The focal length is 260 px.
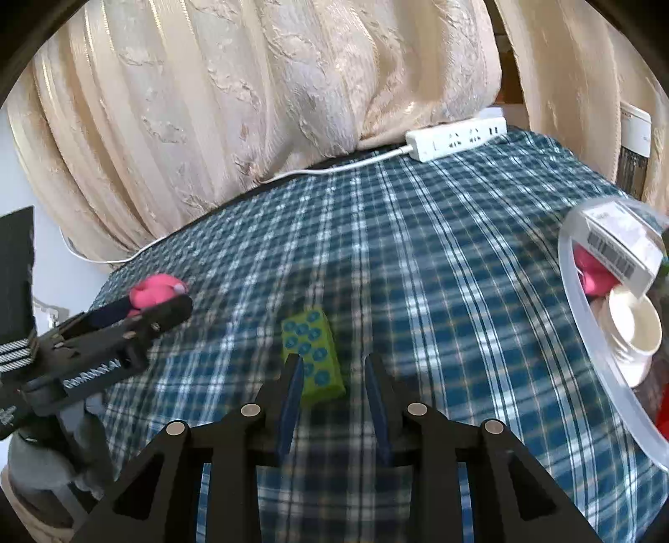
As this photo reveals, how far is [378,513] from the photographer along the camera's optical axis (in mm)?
88

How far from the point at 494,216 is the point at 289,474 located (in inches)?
9.92

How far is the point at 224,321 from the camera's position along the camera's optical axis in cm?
22.5

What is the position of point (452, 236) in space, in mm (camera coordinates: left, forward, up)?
(-97, 196, 48)

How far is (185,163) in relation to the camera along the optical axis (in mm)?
420

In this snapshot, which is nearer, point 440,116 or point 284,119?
point 440,116

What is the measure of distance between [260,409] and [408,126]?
0.394 meters

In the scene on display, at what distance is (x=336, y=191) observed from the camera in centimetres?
33.3

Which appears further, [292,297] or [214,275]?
[214,275]

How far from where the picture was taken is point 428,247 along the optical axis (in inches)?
7.78

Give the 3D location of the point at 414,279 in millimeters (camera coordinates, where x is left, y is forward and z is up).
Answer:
(-56, 180, 10)

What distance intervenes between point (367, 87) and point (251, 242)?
29.8 cm

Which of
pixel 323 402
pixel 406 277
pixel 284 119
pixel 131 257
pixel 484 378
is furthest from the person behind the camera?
pixel 131 257

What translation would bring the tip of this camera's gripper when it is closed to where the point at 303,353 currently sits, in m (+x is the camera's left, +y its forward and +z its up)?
(0.021, 0.023, 0.001)

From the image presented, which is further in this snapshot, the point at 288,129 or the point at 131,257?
the point at 131,257

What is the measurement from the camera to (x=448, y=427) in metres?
0.064

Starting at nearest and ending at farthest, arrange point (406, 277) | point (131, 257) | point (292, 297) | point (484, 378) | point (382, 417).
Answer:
1. point (382, 417)
2. point (484, 378)
3. point (406, 277)
4. point (292, 297)
5. point (131, 257)

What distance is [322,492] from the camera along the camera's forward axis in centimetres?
10.4

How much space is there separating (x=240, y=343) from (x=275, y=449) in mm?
149

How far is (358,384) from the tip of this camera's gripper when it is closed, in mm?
23

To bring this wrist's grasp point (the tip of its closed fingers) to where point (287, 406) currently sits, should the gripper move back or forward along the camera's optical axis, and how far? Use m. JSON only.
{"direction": "back", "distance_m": 0.049}

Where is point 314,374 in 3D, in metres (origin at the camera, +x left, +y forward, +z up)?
(0.012, 0.141, -0.045)

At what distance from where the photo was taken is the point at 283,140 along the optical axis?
37.9cm

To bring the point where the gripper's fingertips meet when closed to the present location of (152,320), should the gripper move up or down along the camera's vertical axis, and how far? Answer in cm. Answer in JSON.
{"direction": "up", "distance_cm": 2.1}

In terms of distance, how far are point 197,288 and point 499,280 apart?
31.6 cm

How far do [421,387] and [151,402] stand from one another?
236 millimetres

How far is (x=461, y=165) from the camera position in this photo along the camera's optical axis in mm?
280
